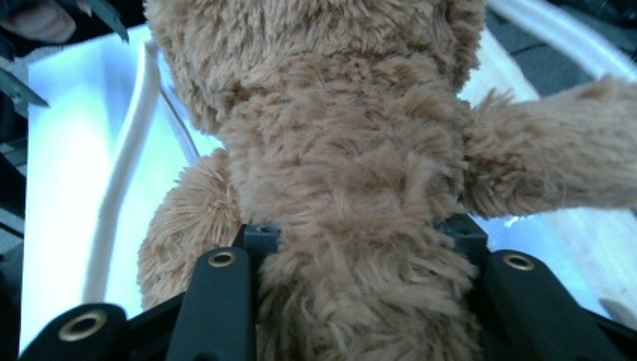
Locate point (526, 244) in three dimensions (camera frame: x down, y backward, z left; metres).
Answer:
(0.059, -0.297, -0.191)

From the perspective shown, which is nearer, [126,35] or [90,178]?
[126,35]

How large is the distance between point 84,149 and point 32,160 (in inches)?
2.57

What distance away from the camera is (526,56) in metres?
1.24

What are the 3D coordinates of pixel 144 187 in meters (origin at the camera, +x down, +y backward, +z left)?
(0.008, -0.360, 0.192)

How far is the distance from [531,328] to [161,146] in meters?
0.40

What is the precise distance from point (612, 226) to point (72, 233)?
0.54m

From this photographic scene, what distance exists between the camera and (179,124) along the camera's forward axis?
390mm

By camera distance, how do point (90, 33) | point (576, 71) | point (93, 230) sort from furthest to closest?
point (576, 71)
point (90, 33)
point (93, 230)

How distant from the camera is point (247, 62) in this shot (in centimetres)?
8.9

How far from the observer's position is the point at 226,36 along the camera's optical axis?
0.290 ft

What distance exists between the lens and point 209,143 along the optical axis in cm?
37.5

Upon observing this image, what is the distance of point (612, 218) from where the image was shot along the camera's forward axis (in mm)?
310

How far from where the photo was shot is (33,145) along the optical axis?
0.40 m

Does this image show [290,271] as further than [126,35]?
No

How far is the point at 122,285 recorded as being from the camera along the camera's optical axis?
0.32 m

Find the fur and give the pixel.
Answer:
(353, 211)

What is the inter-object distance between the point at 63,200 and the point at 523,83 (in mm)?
550
